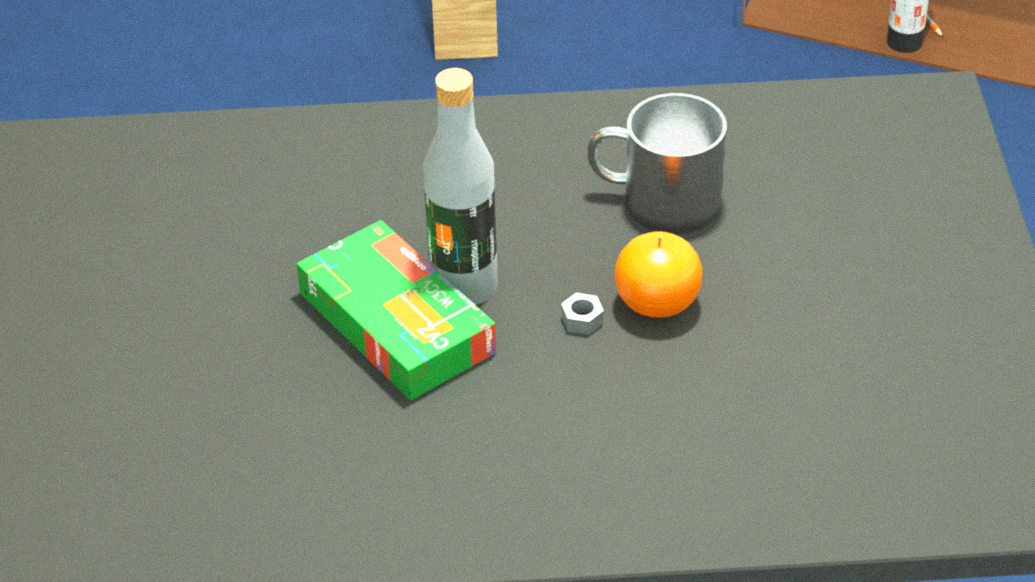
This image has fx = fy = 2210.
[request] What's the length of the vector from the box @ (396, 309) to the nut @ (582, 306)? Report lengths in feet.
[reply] Approximately 0.5 ft
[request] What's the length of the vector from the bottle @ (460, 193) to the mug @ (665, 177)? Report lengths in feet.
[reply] Approximately 0.7 ft
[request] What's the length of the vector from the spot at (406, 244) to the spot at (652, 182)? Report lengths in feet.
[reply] Approximately 0.7 ft
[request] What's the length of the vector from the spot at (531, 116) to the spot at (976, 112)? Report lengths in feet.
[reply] Approximately 1.4 ft
